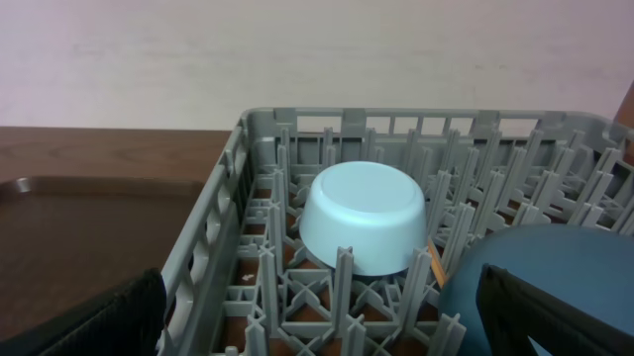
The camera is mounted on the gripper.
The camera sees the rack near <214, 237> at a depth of 10.4 inches.
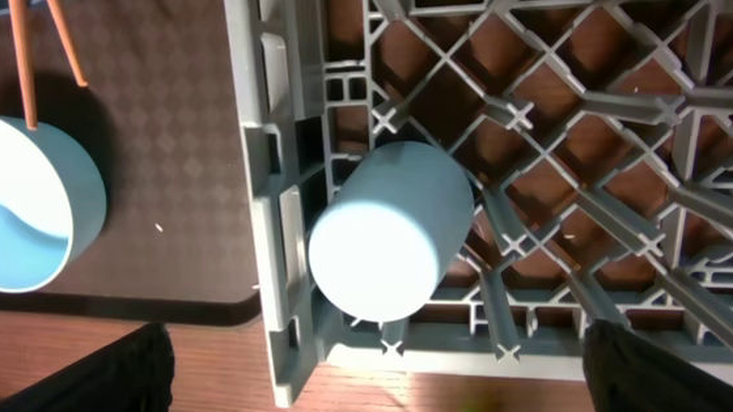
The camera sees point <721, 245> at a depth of 9.4 inches.
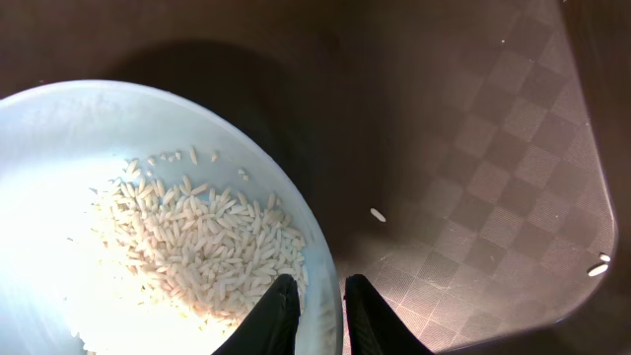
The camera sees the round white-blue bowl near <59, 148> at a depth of 3.8 inches.
